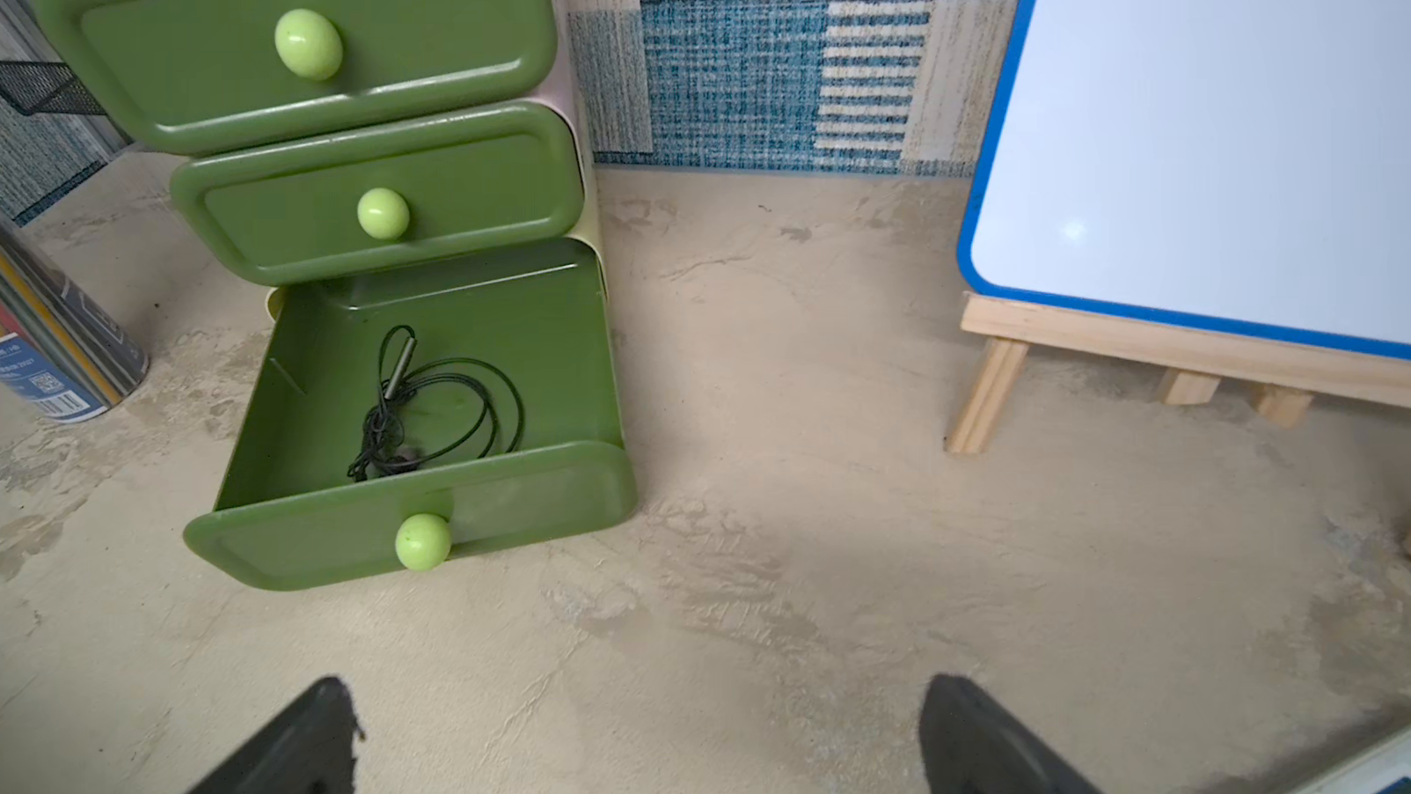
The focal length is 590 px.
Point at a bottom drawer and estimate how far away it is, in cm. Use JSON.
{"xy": [302, 526], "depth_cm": 26.7}
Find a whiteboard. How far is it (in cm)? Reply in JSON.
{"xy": [1240, 149], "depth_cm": 21.3}
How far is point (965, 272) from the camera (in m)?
0.26
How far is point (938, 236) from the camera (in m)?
0.42
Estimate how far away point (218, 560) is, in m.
0.28
